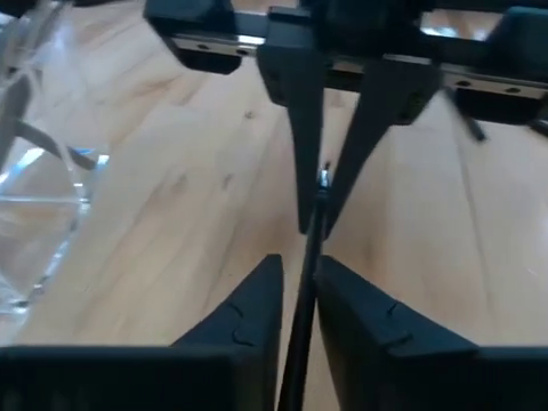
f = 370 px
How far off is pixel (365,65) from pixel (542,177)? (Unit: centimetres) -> ~15.6 centimetres.
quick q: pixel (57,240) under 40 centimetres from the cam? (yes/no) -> Yes.
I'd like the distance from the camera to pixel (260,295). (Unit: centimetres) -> ~7.8 centimetres.
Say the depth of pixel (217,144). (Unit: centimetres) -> ~25.0 centimetres.
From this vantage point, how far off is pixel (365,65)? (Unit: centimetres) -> ~15.4 centimetres.
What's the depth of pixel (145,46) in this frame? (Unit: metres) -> ~0.380 metres.
